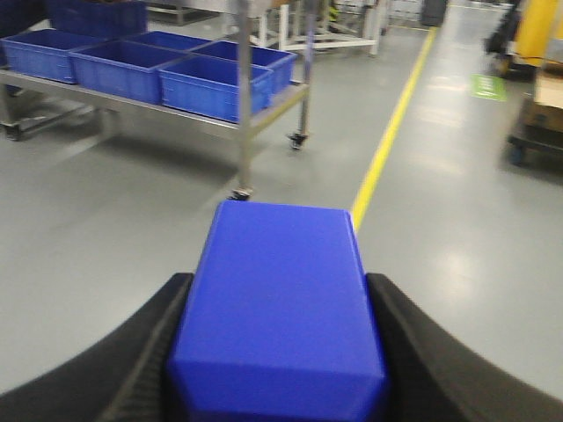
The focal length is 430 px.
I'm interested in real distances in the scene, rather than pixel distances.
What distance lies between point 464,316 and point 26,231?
1.673 meters

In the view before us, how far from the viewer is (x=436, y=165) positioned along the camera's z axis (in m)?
2.509

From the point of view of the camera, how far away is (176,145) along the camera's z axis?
2470mm

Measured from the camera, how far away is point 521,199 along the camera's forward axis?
2.250 m

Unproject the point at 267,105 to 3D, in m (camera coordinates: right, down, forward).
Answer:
(-0.063, -0.425, 2.016)

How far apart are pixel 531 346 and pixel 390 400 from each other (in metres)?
1.617

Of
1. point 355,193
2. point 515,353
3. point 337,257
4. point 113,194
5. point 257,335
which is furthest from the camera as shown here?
point 355,193

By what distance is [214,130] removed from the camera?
70.75 inches

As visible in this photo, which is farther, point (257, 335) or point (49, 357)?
point (49, 357)

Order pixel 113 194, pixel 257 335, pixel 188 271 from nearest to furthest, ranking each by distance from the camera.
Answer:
pixel 257 335 < pixel 188 271 < pixel 113 194

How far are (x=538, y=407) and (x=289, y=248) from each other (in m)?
0.075

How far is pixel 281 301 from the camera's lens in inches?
4.30

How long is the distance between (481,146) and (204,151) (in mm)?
1740

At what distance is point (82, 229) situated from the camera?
5.802ft

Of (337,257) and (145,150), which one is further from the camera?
(145,150)

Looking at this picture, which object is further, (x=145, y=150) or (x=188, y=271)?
(x=145, y=150)

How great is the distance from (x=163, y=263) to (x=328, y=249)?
1.585 m

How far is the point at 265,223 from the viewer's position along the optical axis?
0.465ft

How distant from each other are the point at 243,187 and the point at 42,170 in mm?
1018

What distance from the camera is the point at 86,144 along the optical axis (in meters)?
2.398

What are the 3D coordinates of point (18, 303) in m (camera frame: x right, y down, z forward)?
(-0.850, 0.346, 1.417)

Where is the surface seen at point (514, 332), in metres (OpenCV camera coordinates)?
(0.778, 0.456, 1.473)

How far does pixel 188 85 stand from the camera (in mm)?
1832
